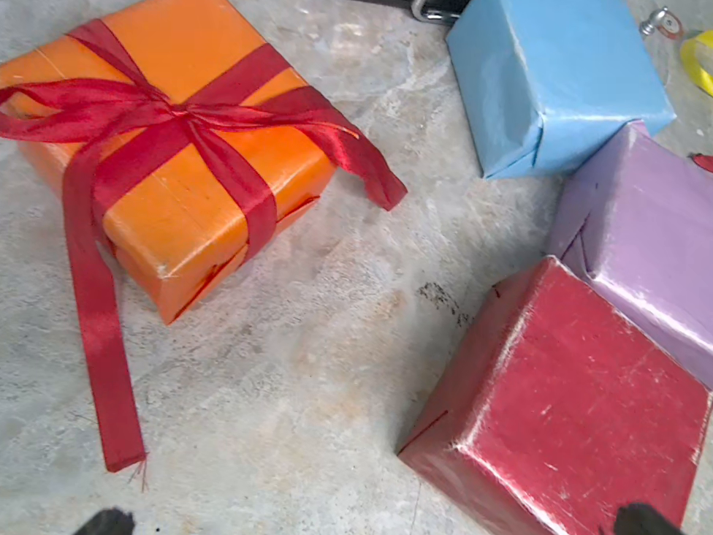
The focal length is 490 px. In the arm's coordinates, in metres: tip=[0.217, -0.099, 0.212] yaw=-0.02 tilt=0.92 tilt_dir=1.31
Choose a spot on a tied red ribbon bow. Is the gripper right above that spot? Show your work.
Tied red ribbon bow: at (168, 112)
Where the gripper would land: (266, 490)
Gap right in the image ≈ -0.070 m
Gap up in the image ≈ 0.166 m
Image right, in the arm's axes = (cos(yaw), sin(yaw)) = (cos(-0.02), sin(-0.02)) = (1.000, -0.020)
Image up, in the arm's axes = (-sin(yaw), cos(yaw)) = (0.020, 1.000)
Move = gap right × image right + gap up × image up = -0.070 × (1.000, -0.020) + 0.166 × (0.020, 1.000) = (-0.067, 0.167) m
Target = tip + move = (0.217, -0.099) + (-0.067, 0.167) = (0.150, 0.068) m
Length of the move = √((-0.067)² + 0.167²) = 0.180 m
Lined up (within 0.02 m)? 0.180 ≥ 0.02, so no
